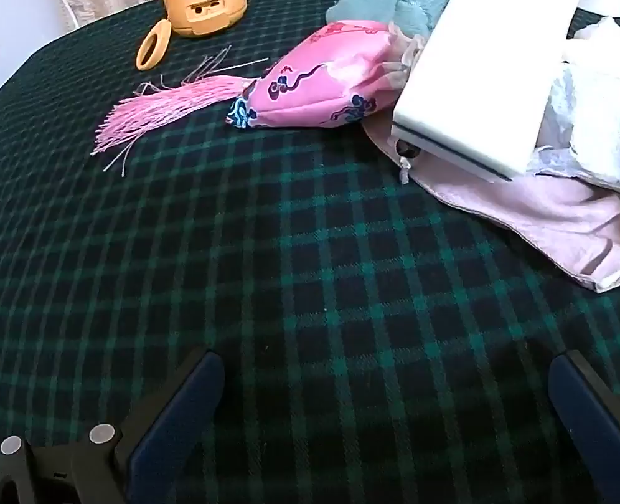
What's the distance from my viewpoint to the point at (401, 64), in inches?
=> about 5.5 in
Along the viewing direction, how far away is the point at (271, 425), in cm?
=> about 10.7 cm
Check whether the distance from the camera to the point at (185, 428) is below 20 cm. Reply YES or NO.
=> YES
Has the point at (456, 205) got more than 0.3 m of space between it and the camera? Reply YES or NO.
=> NO
